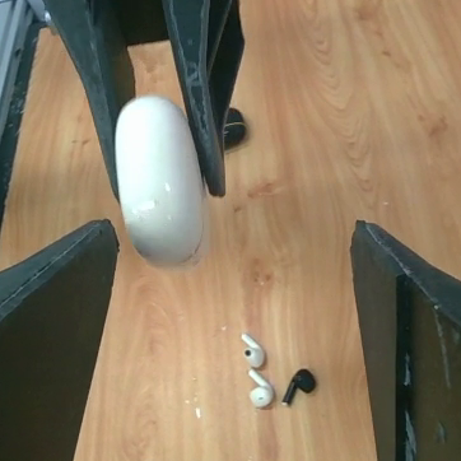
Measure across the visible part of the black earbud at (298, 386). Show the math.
Actual span ≈ 3.2 cm
Endpoints: (283, 402), (312, 373)
Span in the image = √((312 − 283)² + (402 − 373)²) = 41 px
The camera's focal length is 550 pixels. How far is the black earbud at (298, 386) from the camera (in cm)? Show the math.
Distance = focal length × actual span ÷ span in the image = 550 × 3.2 ÷ 41 = 42.9 cm
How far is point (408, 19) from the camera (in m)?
0.62
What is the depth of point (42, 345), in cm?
10.0
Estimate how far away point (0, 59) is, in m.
0.74
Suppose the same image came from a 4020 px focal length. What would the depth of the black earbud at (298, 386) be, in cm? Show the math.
Distance = focal length × actual span ÷ span in the image = 4020 × 3.2 ÷ 41 = 313.8 cm
